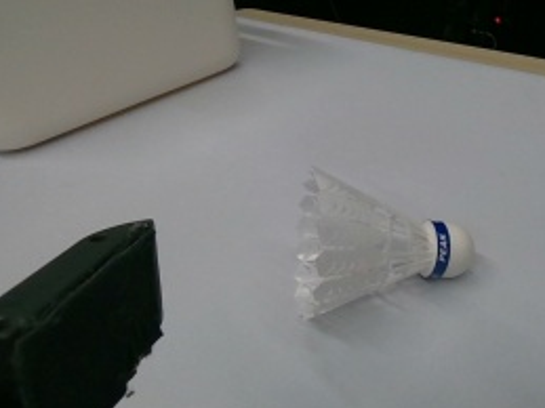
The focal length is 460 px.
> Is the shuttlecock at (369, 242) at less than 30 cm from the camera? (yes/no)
yes
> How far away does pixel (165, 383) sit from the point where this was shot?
18.7 cm
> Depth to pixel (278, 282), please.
21.7 cm
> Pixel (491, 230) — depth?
21.3 cm
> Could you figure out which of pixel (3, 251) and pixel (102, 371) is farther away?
pixel (3, 251)
